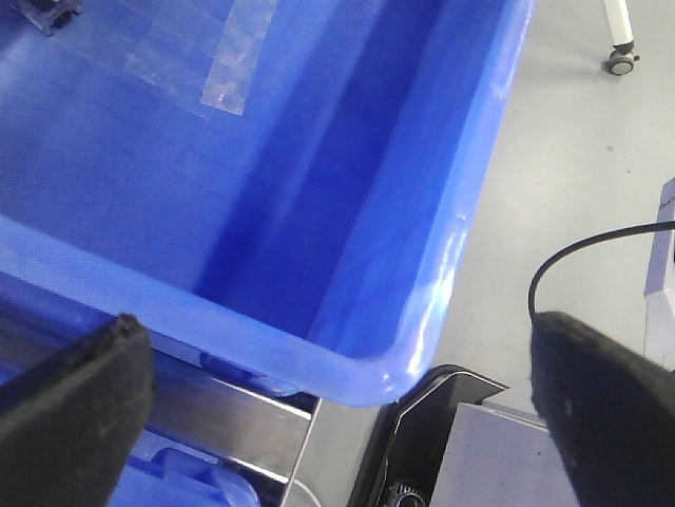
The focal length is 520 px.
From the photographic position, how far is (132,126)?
1.127 ft

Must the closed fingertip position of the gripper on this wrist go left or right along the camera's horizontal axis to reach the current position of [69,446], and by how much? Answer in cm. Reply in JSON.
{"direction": "left", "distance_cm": 4.3}

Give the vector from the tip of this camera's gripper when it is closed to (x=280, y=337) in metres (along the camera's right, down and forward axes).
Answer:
(-0.019, 0.001, 0.054)

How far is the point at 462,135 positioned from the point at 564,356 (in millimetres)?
133

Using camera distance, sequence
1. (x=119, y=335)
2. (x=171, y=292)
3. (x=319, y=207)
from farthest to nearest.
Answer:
1. (x=319, y=207)
2. (x=171, y=292)
3. (x=119, y=335)

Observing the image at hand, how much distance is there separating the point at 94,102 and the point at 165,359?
0.172 m

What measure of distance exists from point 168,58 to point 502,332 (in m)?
0.987

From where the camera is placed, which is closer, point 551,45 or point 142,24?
point 142,24

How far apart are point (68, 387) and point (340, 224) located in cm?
28.5

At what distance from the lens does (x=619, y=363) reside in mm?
88

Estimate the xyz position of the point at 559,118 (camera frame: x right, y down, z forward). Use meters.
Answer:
(0.574, -0.294, 1.360)

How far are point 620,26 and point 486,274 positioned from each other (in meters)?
0.731

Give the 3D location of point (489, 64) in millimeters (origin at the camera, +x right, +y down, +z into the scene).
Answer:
(68, -75, 235)

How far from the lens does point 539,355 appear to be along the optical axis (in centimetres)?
11.4

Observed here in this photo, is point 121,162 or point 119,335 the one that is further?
point 121,162

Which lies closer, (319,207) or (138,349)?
(138,349)

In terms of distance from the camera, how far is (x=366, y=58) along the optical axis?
0.416m

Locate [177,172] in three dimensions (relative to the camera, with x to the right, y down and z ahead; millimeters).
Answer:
(-106, -39, 343)

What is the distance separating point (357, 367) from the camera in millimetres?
174

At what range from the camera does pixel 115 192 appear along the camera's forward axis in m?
0.322

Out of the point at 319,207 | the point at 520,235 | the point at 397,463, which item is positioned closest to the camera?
the point at 319,207

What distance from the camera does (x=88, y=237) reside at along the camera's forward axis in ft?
1.002

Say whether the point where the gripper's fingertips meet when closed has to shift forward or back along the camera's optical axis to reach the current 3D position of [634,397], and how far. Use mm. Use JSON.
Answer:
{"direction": "back", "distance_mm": 34}

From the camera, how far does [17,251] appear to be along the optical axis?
0.520 feet

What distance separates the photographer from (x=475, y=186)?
211mm

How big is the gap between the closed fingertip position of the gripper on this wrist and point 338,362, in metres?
0.056

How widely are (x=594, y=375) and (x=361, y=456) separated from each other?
99.4 cm
